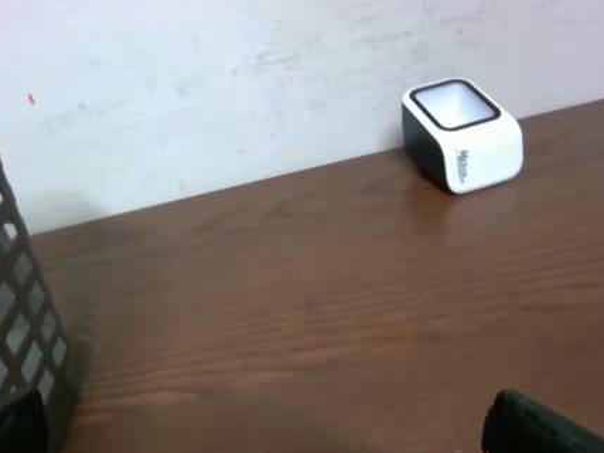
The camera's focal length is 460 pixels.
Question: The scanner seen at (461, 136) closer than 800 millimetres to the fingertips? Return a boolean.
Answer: true

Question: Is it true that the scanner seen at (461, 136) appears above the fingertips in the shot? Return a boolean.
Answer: true

